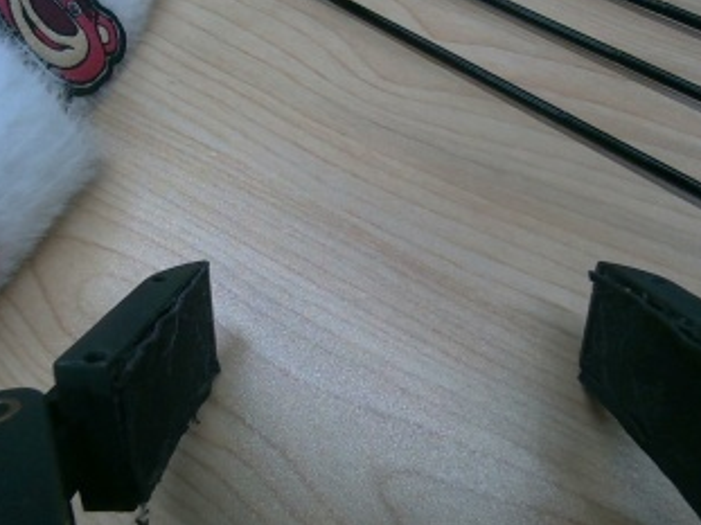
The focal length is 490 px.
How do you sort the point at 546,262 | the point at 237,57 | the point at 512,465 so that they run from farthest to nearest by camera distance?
the point at 237,57 → the point at 546,262 → the point at 512,465

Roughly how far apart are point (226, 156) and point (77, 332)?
56mm

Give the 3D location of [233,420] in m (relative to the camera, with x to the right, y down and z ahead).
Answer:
(-0.023, 0.031, 0.098)

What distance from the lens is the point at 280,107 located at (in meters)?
0.138

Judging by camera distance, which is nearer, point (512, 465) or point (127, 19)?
point (512, 465)

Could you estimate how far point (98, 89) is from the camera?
14.2 cm

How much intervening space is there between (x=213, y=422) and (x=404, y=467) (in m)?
0.038

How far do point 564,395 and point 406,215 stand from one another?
53 millimetres

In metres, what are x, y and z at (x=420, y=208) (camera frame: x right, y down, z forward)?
(0.017, -0.013, 0.121)

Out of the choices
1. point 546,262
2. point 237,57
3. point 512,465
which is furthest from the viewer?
point 237,57

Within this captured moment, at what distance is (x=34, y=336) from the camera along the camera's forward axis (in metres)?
0.107

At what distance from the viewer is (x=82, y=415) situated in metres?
0.058

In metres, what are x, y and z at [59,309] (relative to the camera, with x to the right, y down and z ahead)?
(-0.065, 0.011, 0.110)

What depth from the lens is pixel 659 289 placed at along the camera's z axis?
0.239 feet

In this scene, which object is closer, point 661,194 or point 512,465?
point 512,465

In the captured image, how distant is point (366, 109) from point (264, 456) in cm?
9.4

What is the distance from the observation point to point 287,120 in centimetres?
13.6

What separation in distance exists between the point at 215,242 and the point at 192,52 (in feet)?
0.230

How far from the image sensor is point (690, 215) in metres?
0.118

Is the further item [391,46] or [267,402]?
[391,46]

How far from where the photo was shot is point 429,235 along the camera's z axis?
0.384 feet

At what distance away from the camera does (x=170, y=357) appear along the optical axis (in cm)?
7.0

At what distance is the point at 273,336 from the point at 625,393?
67mm
